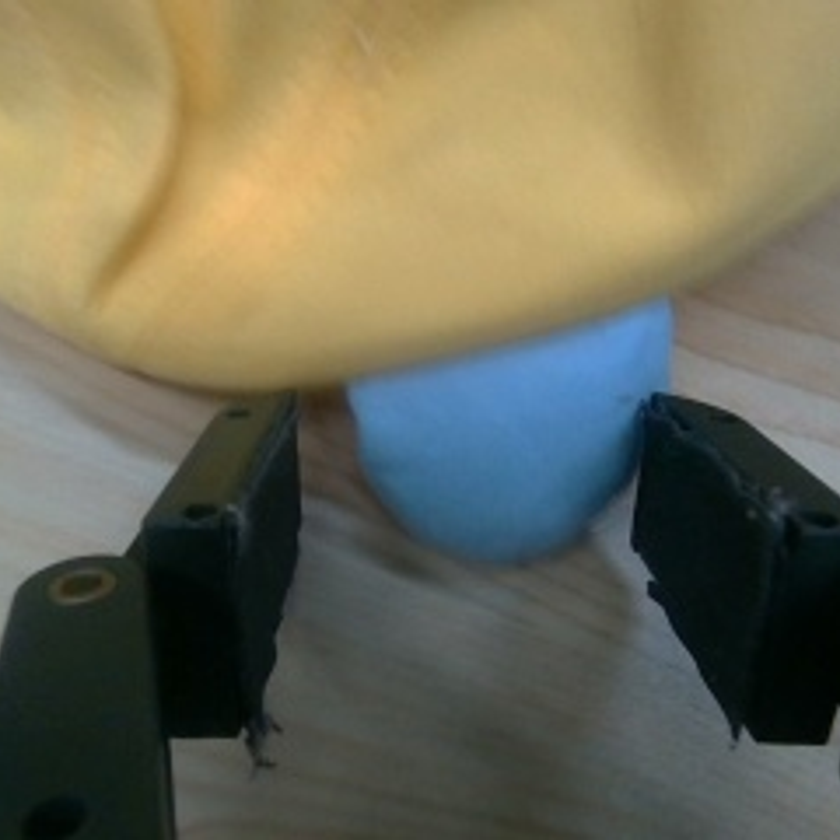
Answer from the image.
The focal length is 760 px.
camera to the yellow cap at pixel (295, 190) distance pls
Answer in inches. 4.0
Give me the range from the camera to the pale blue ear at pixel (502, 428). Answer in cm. 10.3
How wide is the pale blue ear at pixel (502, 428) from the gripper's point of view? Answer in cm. 3.6
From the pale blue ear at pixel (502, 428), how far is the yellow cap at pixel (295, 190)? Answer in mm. 42
